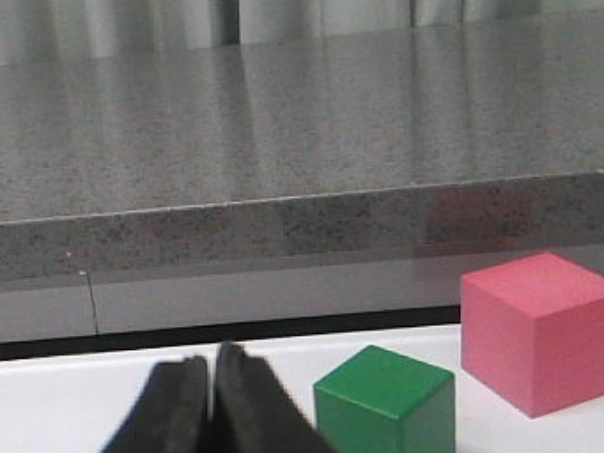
What depth does the camera see point <147, 271> at?
[a] 93.7 cm [b] 54.1 cm
Answer:
b
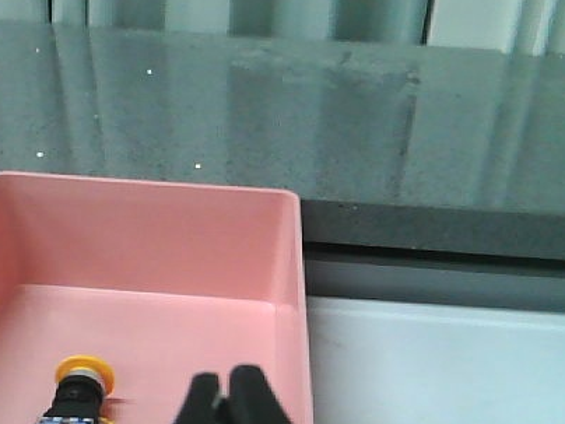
What depth does the camera see point <287, 41> at?
[a] 233.8 cm [b] 499.6 cm [c] 51.2 cm [d] 109.5 cm
Answer:
d
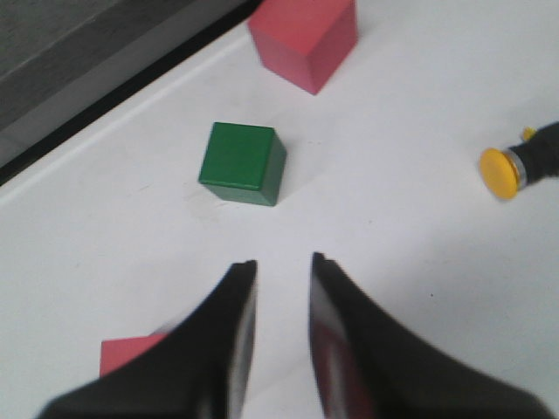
What depth does the camera see point <511, 304> at?
[a] 28.4 cm [b] 10.1 cm [c] 47.7 cm [d] 16.9 cm
Answer:
a
